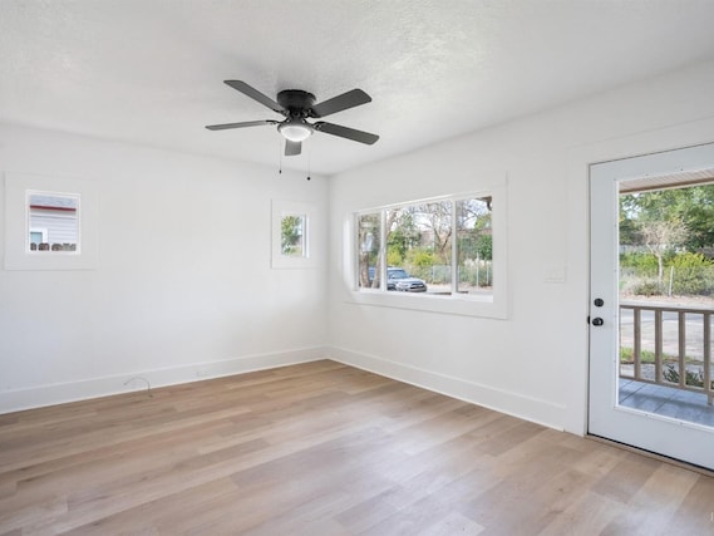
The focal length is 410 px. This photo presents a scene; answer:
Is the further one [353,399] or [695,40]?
[353,399]

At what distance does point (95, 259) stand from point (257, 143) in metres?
2.00

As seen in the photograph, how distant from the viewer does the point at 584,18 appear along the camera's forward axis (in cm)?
214

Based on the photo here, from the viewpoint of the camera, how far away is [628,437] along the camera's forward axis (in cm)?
297

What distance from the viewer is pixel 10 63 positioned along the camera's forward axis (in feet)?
8.35

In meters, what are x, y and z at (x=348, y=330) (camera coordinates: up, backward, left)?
(-0.84, -5.53, 0.12)

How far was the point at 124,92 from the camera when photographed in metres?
2.98

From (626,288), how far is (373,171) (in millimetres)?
3056

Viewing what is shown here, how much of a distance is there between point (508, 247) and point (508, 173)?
0.66 m

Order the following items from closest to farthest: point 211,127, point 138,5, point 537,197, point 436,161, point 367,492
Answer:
1. point 138,5
2. point 367,492
3. point 211,127
4. point 537,197
5. point 436,161

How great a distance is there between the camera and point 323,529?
6.81ft

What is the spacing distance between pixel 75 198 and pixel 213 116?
5.79 feet

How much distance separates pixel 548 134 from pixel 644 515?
268 centimetres

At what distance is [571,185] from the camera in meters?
3.24

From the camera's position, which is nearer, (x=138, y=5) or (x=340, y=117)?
(x=138, y=5)

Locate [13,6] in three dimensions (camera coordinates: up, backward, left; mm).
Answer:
(1282, -2005, 1689)

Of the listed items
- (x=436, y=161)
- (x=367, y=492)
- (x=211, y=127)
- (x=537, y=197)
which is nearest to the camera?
(x=367, y=492)

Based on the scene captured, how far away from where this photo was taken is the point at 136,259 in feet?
14.2

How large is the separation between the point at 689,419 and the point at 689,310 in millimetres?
716

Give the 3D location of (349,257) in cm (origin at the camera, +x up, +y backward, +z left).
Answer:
(13, -554, 10)

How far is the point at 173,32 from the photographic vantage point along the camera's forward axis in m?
2.23

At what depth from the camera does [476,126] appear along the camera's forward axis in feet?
12.3
